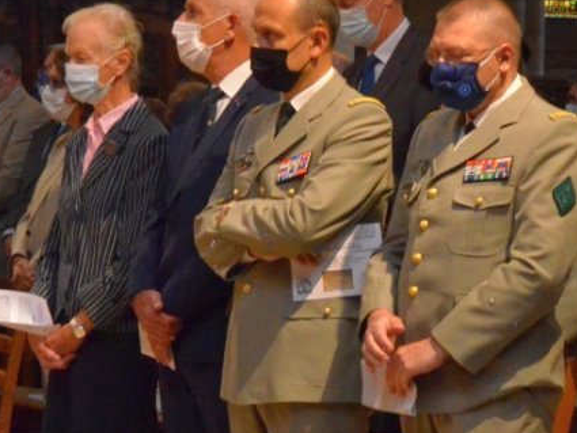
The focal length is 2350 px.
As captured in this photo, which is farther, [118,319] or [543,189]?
[118,319]

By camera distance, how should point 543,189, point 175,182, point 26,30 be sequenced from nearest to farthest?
1. point 543,189
2. point 175,182
3. point 26,30

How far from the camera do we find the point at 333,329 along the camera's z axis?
5212mm

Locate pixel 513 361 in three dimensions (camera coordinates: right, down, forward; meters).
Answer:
(0.47, 0.30, 4.90)

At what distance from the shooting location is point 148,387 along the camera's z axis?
6046 millimetres

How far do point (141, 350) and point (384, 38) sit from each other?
1.05 meters

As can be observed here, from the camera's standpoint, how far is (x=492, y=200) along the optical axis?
495 cm

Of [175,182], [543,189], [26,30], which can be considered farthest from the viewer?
[26,30]

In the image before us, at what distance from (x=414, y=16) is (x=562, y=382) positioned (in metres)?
15.1

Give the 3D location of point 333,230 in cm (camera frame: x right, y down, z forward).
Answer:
(10, 3, 516)

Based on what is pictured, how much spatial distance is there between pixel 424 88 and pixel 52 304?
112cm

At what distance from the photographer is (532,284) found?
483 cm

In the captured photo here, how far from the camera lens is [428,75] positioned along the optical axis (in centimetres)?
548

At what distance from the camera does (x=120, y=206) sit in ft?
19.8

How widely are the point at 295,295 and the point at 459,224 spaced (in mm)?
464

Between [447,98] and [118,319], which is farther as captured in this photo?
[118,319]

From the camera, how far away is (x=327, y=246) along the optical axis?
5.26 m

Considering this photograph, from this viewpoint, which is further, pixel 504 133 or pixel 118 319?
pixel 118 319

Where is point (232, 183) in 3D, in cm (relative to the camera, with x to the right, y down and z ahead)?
(-13, -8, 544)

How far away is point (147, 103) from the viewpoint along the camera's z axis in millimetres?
6692

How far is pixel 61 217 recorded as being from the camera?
244 inches

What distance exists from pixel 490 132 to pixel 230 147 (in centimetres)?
88

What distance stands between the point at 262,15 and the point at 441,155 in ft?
1.84
